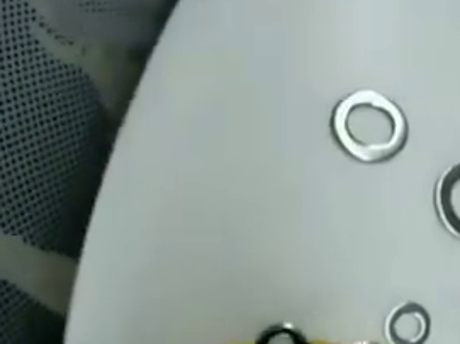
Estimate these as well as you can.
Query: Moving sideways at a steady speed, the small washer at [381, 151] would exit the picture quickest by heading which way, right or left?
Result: right
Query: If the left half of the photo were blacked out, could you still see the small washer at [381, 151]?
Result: yes
